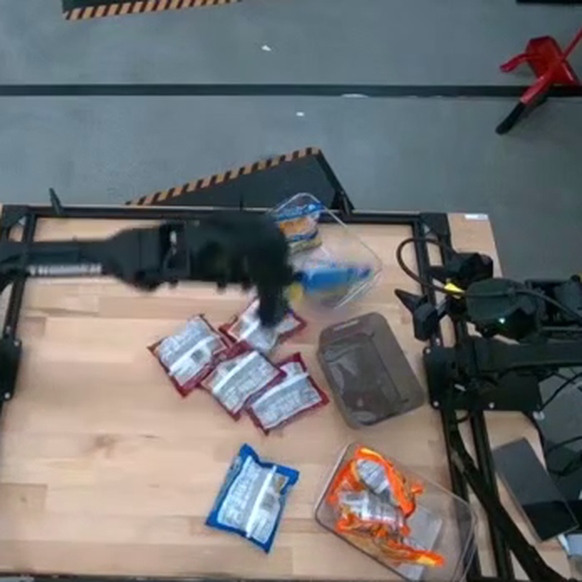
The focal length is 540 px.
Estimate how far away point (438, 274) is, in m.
0.899
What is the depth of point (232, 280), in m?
0.736
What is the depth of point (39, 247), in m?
0.670
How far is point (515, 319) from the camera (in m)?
0.706
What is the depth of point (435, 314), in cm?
80.1
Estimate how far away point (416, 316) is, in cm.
79.8
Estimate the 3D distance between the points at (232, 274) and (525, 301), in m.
0.382
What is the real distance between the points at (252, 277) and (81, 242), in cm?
23.6
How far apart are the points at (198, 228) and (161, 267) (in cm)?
6.7
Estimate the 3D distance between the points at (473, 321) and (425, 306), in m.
0.074
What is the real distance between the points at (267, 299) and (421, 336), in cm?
26.2
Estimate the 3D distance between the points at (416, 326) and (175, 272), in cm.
38.7
